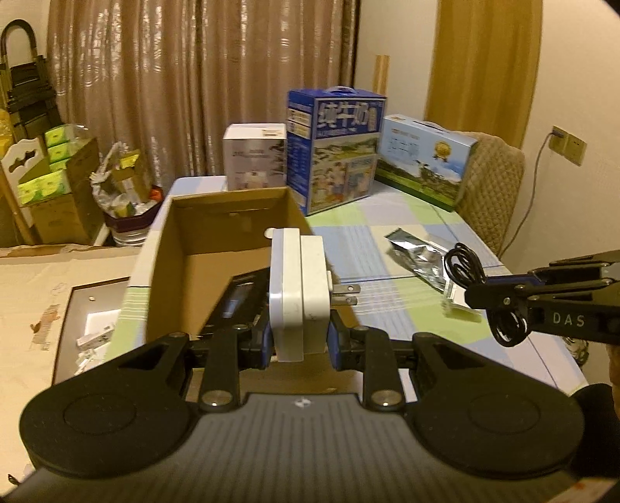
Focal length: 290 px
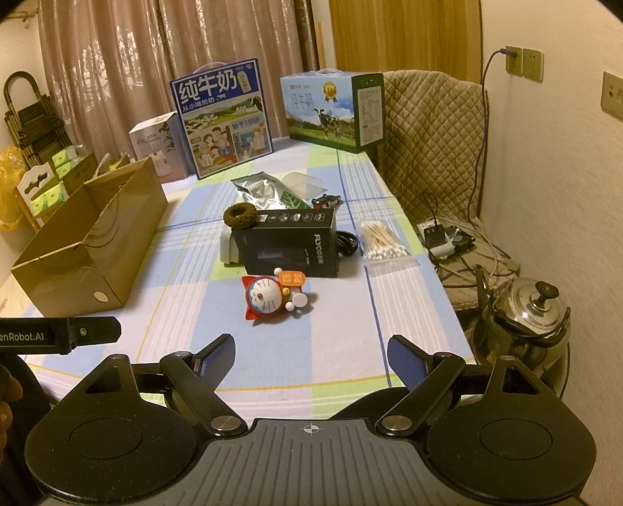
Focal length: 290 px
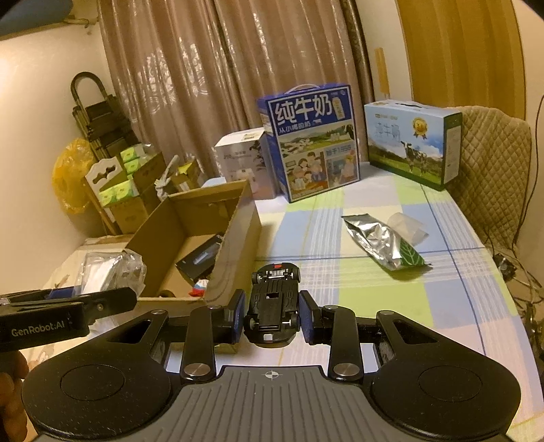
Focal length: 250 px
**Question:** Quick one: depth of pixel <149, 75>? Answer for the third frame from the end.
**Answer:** 48.8 inches

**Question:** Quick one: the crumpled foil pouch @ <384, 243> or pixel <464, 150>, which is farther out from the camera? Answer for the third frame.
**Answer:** Pixel <464, 150>

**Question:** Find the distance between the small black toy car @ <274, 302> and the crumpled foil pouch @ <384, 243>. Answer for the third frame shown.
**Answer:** 14.0 inches

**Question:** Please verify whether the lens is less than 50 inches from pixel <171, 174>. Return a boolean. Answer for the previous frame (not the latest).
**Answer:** True

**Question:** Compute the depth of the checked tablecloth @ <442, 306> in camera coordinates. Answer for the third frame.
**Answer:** 12.6 inches

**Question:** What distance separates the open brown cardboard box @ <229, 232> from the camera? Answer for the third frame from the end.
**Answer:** 20.8 inches

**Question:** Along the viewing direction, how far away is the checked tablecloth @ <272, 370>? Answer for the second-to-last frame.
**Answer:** 11.5 inches

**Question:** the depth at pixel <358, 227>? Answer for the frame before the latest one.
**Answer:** 18.2 inches

